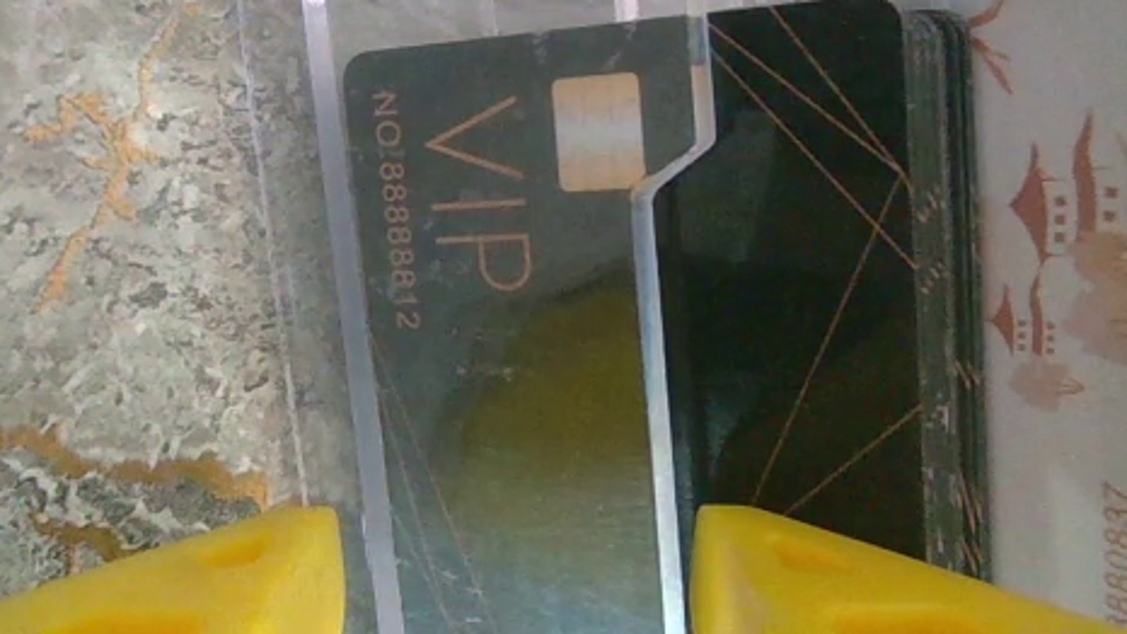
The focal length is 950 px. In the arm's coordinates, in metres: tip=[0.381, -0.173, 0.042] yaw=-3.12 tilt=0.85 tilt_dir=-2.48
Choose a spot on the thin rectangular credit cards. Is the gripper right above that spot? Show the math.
Thin rectangular credit cards: pixel (806, 301)
Where the gripper would land: (431, 526)
Offset right in the picture ≈ 0.020 m
Offset up in the picture ≈ 0.026 m
Picture right, in the arm's axes = (cos(yaw), sin(yaw)) = (cos(-3.12), sin(-3.12)) = (-1.000, -0.022)
Picture up, in the arm's axes = (-sin(yaw), cos(yaw)) = (0.022, -1.000)
Move = offset right * picture right + offset up * picture up = 0.020 * (-1.000, -0.022) + 0.026 * (0.022, -1.000) = (-0.019, -0.026) m
Goal = tip + move = (0.381, -0.173) + (-0.019, -0.026) = (0.362, -0.199) m
Length of the move = sqrt((-0.019)^2 + (-0.026)^2) = 0.032 m
Lined up (within 0.02 m)? 0.032 >= 0.02, so no
